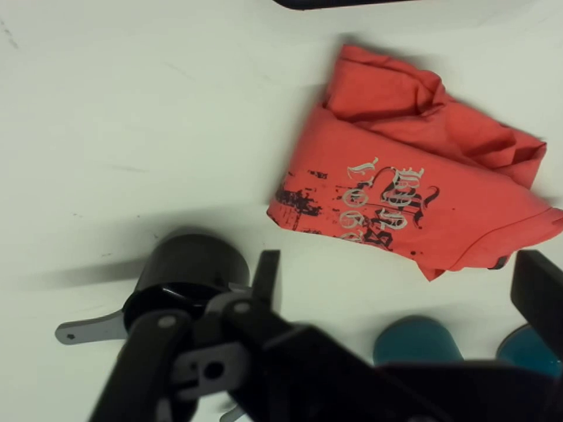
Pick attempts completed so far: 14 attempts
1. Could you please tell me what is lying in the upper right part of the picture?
A folded red cloth with printed lettering
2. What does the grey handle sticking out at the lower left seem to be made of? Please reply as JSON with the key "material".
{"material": "metal"}
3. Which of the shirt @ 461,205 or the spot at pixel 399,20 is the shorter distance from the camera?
spot at pixel 399,20
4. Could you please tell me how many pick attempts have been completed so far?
14 attempts
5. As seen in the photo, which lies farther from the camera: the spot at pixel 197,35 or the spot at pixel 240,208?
spot at pixel 240,208
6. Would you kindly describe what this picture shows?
A black gripper is held over a white surface with a crumpled red printed cloth, a dark rounded object with a grey handle beside it, and two teal round objects.
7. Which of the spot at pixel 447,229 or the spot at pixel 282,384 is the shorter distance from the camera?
spot at pixel 282,384
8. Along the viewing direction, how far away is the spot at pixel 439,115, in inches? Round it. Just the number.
14
